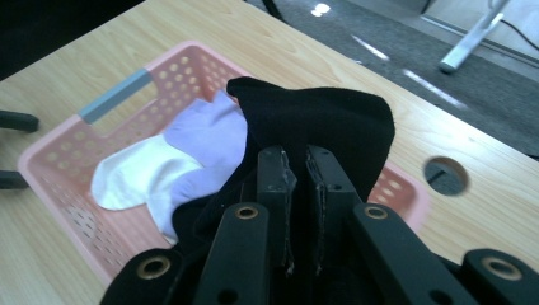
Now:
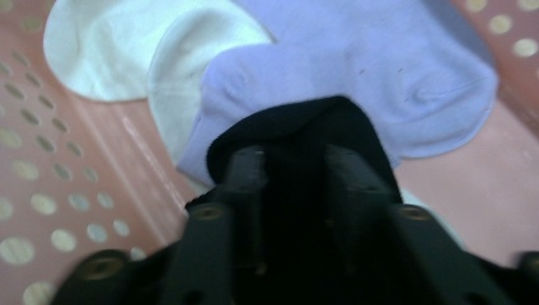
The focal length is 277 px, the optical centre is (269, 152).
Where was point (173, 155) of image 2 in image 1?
[159, 227]
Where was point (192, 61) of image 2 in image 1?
[165, 182]
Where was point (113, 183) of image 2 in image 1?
[127, 250]
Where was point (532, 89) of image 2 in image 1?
hidden
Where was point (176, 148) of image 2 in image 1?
[160, 223]
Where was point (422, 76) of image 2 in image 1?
hidden
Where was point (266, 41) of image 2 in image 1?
[200, 167]
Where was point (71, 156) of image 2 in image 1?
[109, 236]
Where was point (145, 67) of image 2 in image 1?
[142, 189]
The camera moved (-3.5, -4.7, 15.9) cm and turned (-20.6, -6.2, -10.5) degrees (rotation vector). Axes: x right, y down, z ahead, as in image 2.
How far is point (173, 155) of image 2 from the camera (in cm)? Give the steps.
In image 1: (159, 227)
Lens distortion: small
Without the rotation = (159, 227) rotated by (20.6, 6.2, 10.5) degrees = (192, 108)
Disparity in y = 108 - 155 = -47 px
Pixels from centre = 108 - 152 = -44 px
Depth = (focal length × move down - pixels from centre × move ahead) / disparity = (277 × (-4.7) - (-44) × 15.9) / (-47) = (-1301.9 - (-699.6)) / (-47) = -602.3 / (-47) = 12.8 cm
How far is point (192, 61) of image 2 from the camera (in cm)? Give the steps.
In image 1: (165, 182)
Lens distortion: small
Without the rotation = (165, 182) rotated by (20.6, 6.2, 10.5) degrees = (200, 65)
Disparity in x = 200 - 192 = 8 px, too small to triangulate
Depth ≈ 14.2 cm
